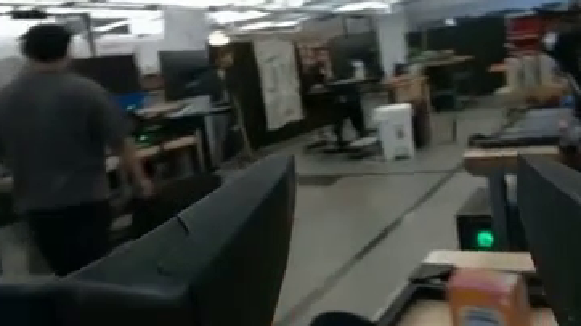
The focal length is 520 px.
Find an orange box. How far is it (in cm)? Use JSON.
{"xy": [488, 302], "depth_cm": 52.6}
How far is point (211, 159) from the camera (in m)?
4.213
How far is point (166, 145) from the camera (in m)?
3.621
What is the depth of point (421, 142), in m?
6.249
